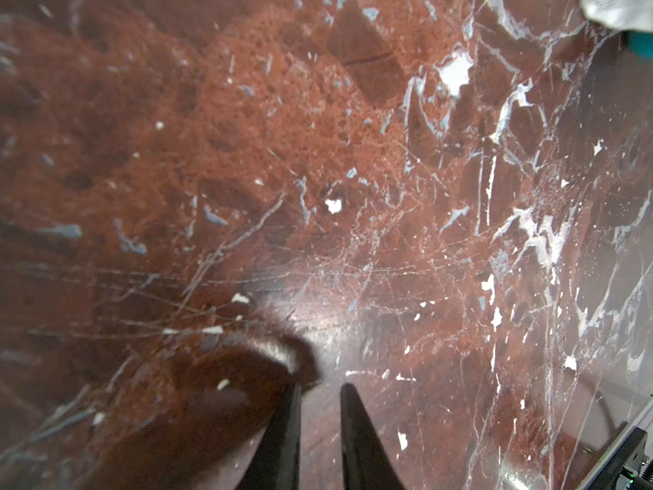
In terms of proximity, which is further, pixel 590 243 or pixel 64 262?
pixel 590 243

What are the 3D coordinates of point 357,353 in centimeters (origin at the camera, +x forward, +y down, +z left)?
(11.1, 4.1, -1.2)

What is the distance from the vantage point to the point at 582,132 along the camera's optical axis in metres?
0.180

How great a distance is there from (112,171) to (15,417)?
0.057m

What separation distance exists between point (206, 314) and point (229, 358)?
0.62 inches

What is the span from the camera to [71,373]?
0.066 m

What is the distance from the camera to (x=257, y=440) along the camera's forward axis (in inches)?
3.71

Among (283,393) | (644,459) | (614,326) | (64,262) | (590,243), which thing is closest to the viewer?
(64,262)

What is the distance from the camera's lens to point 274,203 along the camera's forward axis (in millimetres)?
85

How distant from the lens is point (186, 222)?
0.242 feet

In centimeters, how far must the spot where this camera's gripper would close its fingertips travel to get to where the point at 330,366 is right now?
1.4

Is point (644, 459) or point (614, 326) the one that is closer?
point (614, 326)

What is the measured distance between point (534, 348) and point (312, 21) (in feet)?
0.734

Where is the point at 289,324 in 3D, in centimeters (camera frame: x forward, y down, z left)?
(9.4, 2.5, 1.3)

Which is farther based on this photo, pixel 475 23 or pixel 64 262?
pixel 475 23

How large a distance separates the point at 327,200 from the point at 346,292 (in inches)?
1.32

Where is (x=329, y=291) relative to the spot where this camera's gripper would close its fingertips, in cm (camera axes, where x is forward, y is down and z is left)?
(0.6, -3.5, -0.4)

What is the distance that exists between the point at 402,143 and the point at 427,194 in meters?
0.024

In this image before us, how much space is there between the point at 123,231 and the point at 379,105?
89 millimetres

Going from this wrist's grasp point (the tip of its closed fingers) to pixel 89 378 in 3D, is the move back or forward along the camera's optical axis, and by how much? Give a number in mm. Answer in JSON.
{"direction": "back", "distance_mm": 26}

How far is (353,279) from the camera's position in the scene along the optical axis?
0.344 ft

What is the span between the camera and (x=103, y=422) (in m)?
0.071

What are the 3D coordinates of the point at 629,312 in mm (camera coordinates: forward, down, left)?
(290, 65, -314)

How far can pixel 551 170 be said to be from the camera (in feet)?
0.549

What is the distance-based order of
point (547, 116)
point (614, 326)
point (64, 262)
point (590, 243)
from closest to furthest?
1. point (64, 262)
2. point (547, 116)
3. point (590, 243)
4. point (614, 326)

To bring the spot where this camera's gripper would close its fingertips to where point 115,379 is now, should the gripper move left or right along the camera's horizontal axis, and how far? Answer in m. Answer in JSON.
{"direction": "left", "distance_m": 0.052}

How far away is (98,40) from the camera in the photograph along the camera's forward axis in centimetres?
6.0
